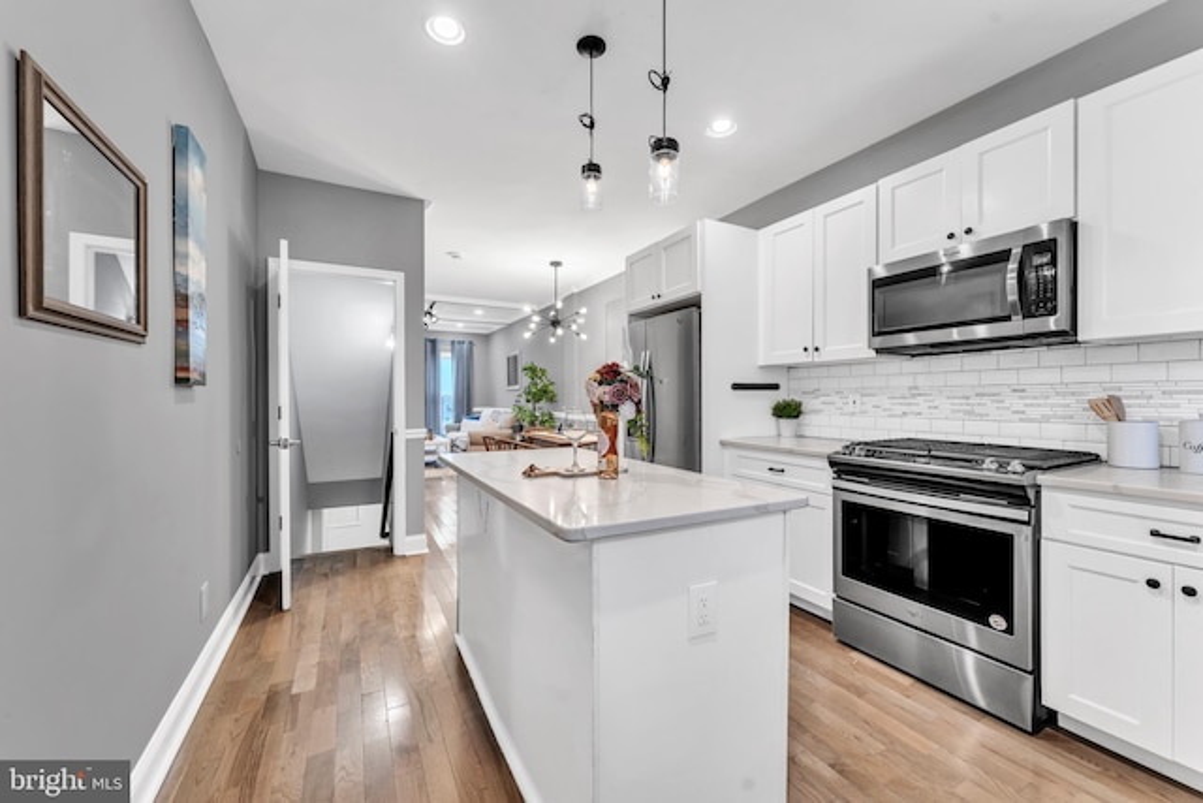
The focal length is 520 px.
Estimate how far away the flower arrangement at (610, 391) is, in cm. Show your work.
Endpoints: (585, 389), (642, 389)
Physical size ≈ 20.0 cm
Size in the image = 642 - 585 = 57 px
Depth = focal length * physical size / size in the image = 520 * 20.0 / 57 = 182.5 cm
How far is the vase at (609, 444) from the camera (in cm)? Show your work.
Endpoints: (608, 409), (608, 478)
Physical size ≈ 25.7 cm
Size in the image = 478 - 409 = 69 px
Depth = focal length * physical size / size in the image = 520 * 25.7 / 69 = 193.7 cm
